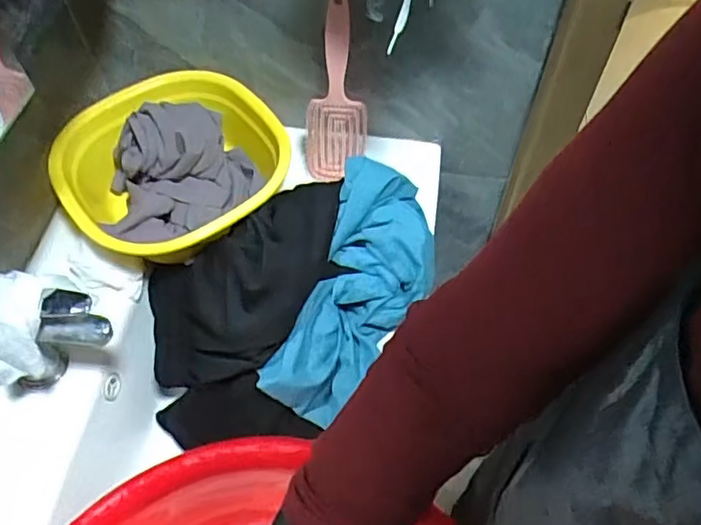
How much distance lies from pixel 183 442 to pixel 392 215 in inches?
14.68

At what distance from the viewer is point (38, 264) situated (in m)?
0.718

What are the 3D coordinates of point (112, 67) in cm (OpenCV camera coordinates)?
(-32.1, -26.4, 80.3)

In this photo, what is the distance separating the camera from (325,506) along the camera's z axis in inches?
14.06

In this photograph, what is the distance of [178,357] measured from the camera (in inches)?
26.89

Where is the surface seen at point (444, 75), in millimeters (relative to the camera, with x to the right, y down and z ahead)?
(118, -234, 742)

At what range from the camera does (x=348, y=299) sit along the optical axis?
660mm

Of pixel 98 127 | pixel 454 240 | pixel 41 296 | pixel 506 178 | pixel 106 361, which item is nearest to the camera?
pixel 41 296

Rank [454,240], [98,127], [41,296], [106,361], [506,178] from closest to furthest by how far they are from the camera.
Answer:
[41,296], [106,361], [98,127], [506,178], [454,240]

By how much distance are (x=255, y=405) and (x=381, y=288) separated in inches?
8.18

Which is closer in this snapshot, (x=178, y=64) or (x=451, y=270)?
(x=178, y=64)

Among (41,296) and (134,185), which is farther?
(134,185)

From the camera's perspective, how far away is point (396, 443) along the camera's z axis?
34.6 cm

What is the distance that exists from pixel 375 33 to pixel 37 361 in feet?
1.679

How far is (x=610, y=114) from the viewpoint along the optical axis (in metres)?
0.272

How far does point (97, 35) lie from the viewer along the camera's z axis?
75.5cm

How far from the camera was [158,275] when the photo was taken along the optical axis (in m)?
0.740

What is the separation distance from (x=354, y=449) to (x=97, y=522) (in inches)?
9.00

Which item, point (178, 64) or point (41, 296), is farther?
point (178, 64)

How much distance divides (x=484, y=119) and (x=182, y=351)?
48.5 centimetres

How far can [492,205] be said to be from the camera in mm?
929

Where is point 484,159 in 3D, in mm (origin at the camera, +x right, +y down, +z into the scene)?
(191, -148, 850)

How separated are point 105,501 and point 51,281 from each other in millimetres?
204
